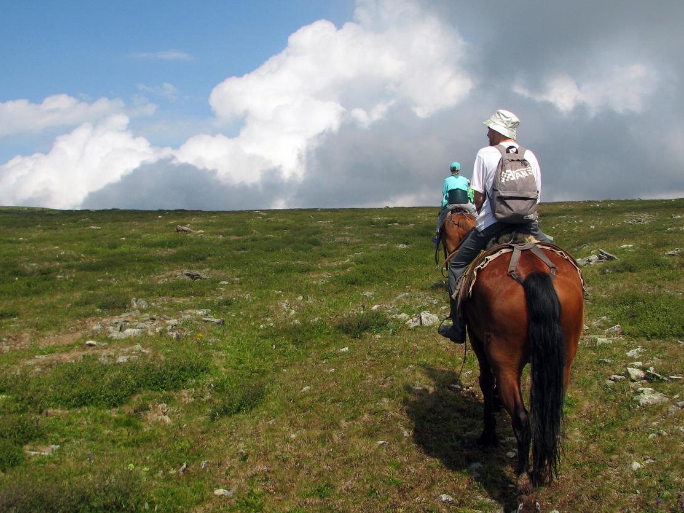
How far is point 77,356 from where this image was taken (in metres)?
10.9

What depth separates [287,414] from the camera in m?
8.71

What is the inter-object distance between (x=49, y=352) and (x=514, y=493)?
1003cm

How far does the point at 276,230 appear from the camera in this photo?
35.1m

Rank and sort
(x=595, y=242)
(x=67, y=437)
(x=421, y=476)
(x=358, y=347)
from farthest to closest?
(x=595, y=242), (x=358, y=347), (x=67, y=437), (x=421, y=476)

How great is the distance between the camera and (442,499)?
6117 millimetres

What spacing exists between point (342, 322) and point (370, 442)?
226 inches

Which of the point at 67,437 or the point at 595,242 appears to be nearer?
the point at 67,437

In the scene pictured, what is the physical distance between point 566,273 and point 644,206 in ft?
132

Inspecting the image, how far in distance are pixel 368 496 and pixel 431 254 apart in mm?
17851

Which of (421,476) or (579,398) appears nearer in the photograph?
(421,476)

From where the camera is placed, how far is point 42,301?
15974mm

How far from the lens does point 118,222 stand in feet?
141

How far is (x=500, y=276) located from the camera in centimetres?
608

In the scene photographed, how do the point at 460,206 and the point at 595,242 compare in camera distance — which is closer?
the point at 460,206

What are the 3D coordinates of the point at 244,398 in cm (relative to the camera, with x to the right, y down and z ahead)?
(-180, 261, 930)

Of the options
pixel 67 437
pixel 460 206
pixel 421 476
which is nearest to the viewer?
pixel 421 476

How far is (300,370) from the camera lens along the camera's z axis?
10.7m

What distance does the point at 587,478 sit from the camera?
6.17m

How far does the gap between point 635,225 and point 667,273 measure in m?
13.5

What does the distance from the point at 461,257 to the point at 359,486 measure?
3553mm

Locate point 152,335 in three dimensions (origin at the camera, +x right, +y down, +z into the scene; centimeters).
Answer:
(-465, 193, 1231)

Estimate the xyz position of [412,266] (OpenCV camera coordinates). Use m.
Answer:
(2.86, 0.40, 20.56)
